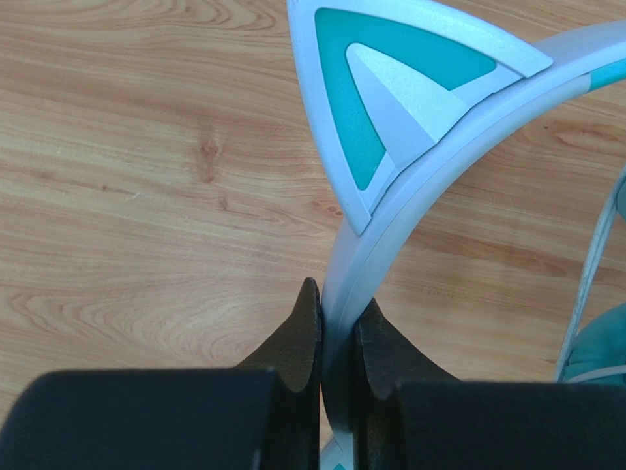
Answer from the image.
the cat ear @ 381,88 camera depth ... 85 millimetres
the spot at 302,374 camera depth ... 75 millimetres
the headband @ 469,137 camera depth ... 84 millimetres
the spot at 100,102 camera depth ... 283 millimetres
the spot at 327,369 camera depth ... 78 millimetres
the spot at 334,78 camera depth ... 86 millimetres
